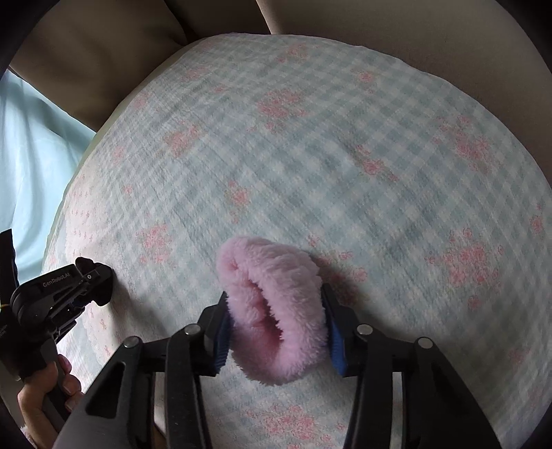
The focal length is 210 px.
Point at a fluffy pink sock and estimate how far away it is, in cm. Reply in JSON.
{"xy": [276, 307], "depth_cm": 9.1}
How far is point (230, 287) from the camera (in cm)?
10.1
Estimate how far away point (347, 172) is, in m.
0.136
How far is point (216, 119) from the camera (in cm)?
18.9
